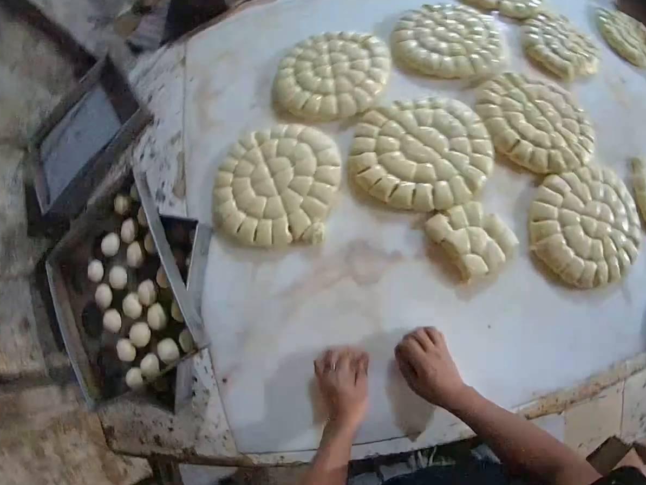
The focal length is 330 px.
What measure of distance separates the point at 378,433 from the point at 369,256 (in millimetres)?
337

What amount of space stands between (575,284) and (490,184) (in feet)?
0.851

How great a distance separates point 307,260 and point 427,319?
244 mm

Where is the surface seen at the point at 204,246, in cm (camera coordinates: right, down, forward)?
(-25.2, 0.6, 67.5)

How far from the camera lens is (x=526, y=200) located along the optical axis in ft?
1.768

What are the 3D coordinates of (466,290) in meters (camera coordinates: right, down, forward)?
(0.254, 0.084, 0.550)

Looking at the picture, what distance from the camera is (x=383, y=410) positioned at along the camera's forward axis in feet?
1.793

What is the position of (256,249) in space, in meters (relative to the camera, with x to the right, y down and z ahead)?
(-0.129, 0.012, 0.642)

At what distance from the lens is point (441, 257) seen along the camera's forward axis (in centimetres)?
56.7

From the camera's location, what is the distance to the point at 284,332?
2.004 feet

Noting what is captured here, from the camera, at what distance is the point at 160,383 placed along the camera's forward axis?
2.096 ft

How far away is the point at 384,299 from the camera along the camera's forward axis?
0.584 metres

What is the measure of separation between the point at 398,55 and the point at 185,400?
2.900 feet

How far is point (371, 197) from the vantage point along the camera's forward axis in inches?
23.95

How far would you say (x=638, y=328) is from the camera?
1.478 ft

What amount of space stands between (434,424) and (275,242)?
0.462 m

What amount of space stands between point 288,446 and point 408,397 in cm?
26.5

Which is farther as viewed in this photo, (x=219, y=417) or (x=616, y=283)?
(x=219, y=417)

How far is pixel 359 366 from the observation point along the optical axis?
0.562 meters
